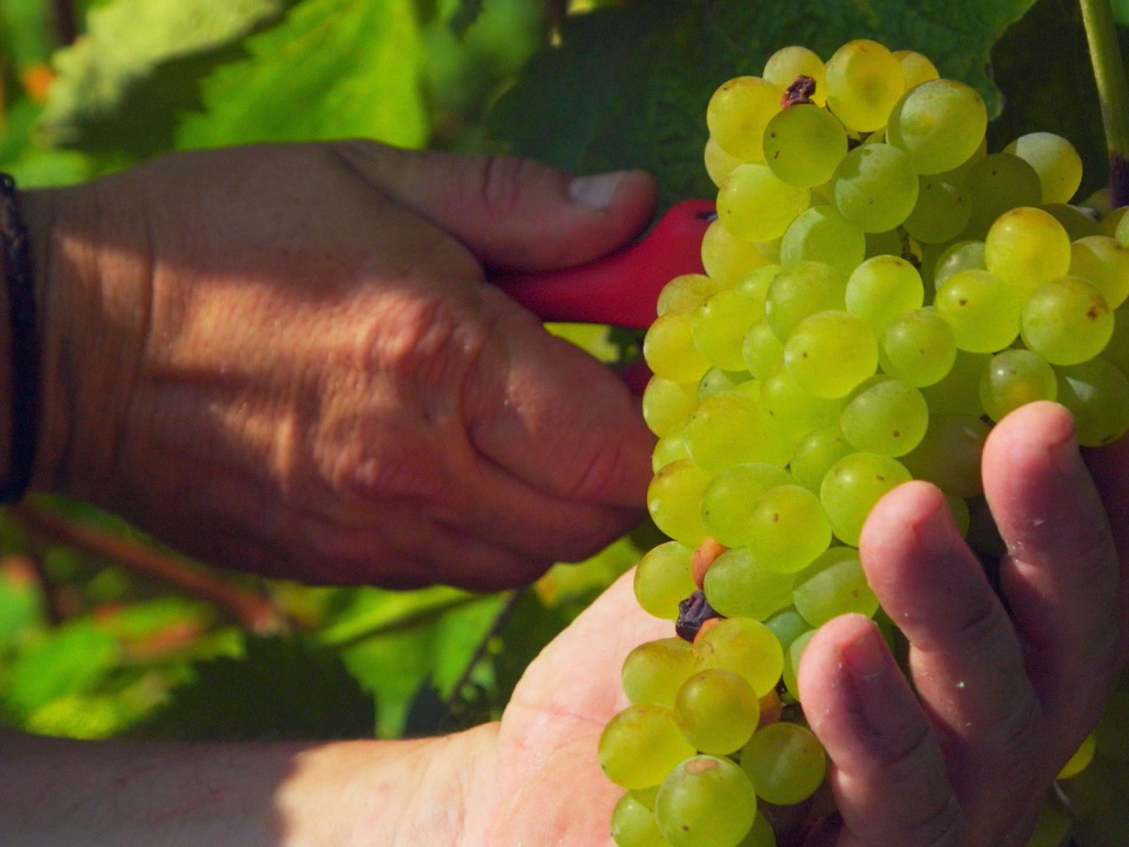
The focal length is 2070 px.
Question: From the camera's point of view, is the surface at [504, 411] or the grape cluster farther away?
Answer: the surface at [504, 411]

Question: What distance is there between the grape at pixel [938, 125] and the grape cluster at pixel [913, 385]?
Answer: 4.1 centimeters

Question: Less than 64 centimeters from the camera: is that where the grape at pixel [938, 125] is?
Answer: yes

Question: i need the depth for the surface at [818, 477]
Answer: 32.2 centimeters

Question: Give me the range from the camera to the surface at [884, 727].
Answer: 30.9 centimeters

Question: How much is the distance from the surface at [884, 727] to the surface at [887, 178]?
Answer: 8.5 centimeters

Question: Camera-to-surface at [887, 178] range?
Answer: 32.3 centimeters

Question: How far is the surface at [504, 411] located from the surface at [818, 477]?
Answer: 16.1 centimeters

